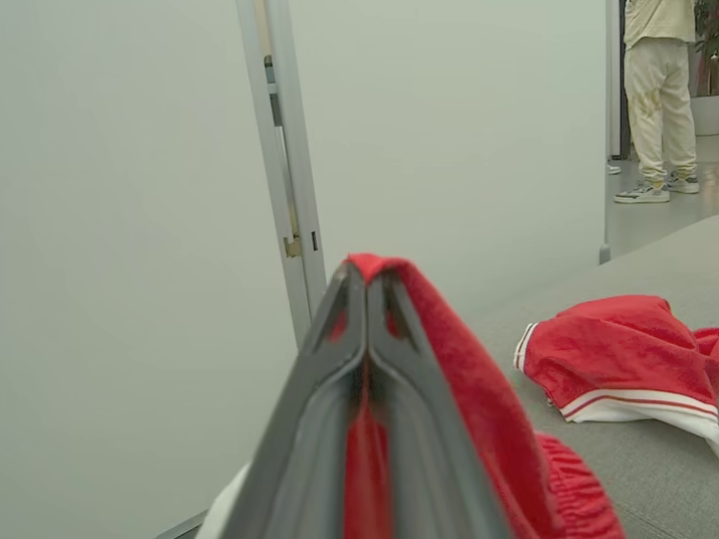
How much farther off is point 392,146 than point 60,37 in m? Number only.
0.343

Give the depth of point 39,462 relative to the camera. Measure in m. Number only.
0.674

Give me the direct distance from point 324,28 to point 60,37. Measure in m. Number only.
0.406

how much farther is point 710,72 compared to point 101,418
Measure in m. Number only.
3.110

